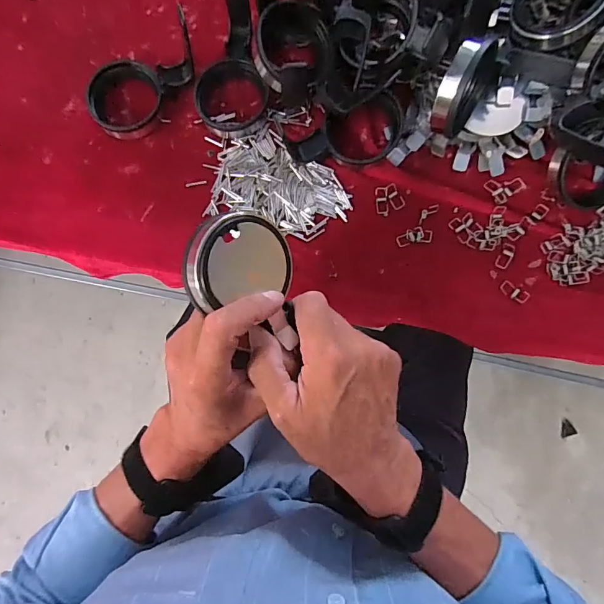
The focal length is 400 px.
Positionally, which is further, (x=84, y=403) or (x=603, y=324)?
(x=84, y=403)

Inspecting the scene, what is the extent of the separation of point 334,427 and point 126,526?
17.9cm

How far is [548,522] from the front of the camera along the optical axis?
0.995 metres

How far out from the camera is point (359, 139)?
1.306ft

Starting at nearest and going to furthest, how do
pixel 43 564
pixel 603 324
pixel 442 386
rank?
pixel 43 564 < pixel 603 324 < pixel 442 386

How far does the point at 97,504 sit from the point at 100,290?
0.871 m

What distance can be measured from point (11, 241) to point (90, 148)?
0.124 m

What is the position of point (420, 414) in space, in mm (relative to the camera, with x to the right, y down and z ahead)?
(167, 161, 584)

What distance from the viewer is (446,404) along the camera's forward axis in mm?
594

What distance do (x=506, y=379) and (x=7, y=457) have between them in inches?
51.94

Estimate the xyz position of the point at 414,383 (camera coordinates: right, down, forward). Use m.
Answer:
(0.162, 0.119, 0.597)

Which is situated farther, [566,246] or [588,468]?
[588,468]

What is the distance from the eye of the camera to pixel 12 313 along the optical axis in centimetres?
104.6

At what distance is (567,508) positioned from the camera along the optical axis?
1.003 meters

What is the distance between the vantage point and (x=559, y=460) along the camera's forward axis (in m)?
1.019

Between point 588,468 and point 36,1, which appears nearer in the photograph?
point 36,1

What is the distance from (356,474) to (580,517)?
3.465 ft

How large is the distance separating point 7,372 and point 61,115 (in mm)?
927

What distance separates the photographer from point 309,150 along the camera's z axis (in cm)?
38.2

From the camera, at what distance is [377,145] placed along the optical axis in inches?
15.82

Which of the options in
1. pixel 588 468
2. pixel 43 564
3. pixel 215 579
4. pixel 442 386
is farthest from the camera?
pixel 588 468

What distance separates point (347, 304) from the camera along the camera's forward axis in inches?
15.26

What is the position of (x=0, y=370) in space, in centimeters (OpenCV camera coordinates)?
(-81.7, 18.6, 103.2)
